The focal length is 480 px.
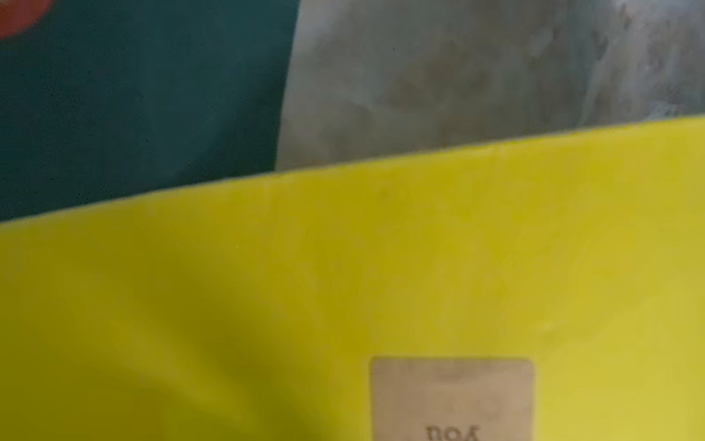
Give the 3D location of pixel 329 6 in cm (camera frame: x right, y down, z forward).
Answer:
(-0.6, -3.7, 9.8)

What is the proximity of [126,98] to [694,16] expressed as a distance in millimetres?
199

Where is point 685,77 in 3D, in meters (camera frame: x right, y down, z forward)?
(0.114, -0.044, 0.205)

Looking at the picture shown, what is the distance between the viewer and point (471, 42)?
126 millimetres

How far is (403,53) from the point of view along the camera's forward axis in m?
0.11

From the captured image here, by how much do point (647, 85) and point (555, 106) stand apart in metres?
0.05

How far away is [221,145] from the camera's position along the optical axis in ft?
0.28

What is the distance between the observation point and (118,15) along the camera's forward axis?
0.237 feet

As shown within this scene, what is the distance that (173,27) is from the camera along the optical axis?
0.256ft

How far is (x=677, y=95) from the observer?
0.667ft

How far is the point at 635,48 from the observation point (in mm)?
177

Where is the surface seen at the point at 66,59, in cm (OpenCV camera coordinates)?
(-4.2, -2.2, 6.8)

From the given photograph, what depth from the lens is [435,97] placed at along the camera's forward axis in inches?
4.75

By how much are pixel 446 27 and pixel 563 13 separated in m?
0.05

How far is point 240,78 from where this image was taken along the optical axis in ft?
0.28
